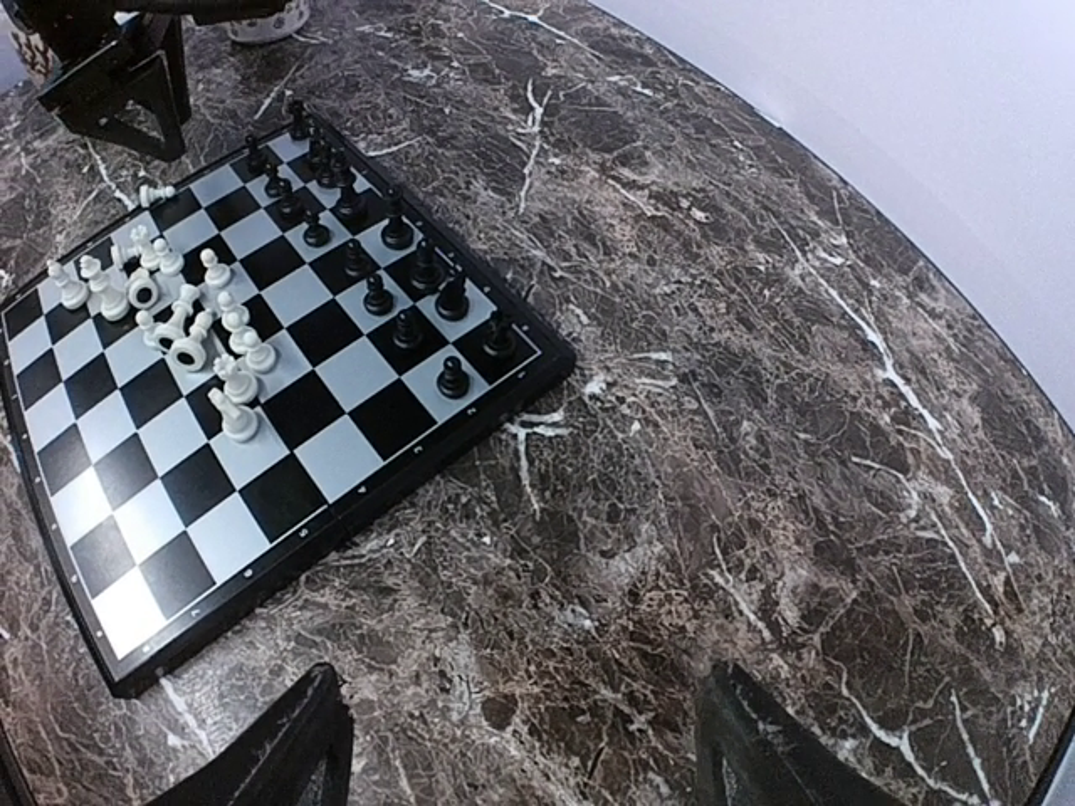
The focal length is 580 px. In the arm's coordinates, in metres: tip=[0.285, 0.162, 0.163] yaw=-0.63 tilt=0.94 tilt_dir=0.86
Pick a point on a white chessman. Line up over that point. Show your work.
White chessman: at (73, 289)
Spot straight below the gripper: (486, 690)
Offset right in the picture ≈ -0.263 m
Offset up in the picture ≈ 0.194 m
Picture right, in the arm's axes = (cos(yaw), sin(yaw)) = (cos(-0.63), sin(-0.63)) = (0.808, -0.589)
Picture up, in the arm's axes = (-sin(yaw), cos(yaw)) = (0.589, 0.808)
Move = offset right × picture right + offset up × picture up = -0.263 × (0.808, -0.589) + 0.194 × (0.589, 0.808) = (-0.098, 0.312) m
New position = tip + move = (0.285, 0.162) + (-0.098, 0.312) = (0.187, 0.474) m
Length of the move = √((-0.098)² + 0.312²) = 0.327 m
Lined up to begin with (within 0.02 m)? 0.327 ≥ 0.02, so no
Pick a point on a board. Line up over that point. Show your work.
Board: at (173, 524)
Spot straight below the gripper: (486, 690)
Offset right in the picture ≈ -0.151 m
Offset up in the picture ≈ 0.062 m
Picture right, in the arm's axes = (cos(yaw), sin(yaw)) = (cos(-0.63), sin(-0.63)) = (0.808, -0.589)
Picture up, in the arm's axes = (-sin(yaw), cos(yaw)) = (0.589, 0.808)
Move = offset right × picture right + offset up × picture up = -0.151 × (0.808, -0.589) + 0.062 × (0.589, 0.808) = (-0.085, 0.139) m
New position = tip + move = (0.285, 0.162) + (-0.085, 0.139) = (0.200, 0.301) m
Length of the move = √((-0.085)² + 0.139²) = 0.163 m
Lined up to begin with (within 0.02 m)? 0.163 ≥ 0.02, so no
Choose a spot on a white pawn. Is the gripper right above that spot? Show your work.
White pawn: at (241, 420)
Spot straight below the gripper: (486, 690)
Offset right in the picture ≈ -0.117 m
Offset up in the picture ≈ 0.110 m
Picture right, in the arm's axes = (cos(yaw), sin(yaw)) = (cos(-0.63), sin(-0.63)) = (0.808, -0.589)
Picture up, in the arm's axes = (-sin(yaw), cos(yaw)) = (0.589, 0.808)
Move = offset right × picture right + offset up × picture up = -0.117 × (0.808, -0.589) + 0.110 × (0.589, 0.808) = (-0.030, 0.158) m
New position = tip + move = (0.285, 0.162) + (-0.030, 0.158) = (0.255, 0.320) m
Length of the move = √((-0.030)² + 0.158²) = 0.161 m
Lined up (within 0.02 m)? 0.161 ≥ 0.02, so no
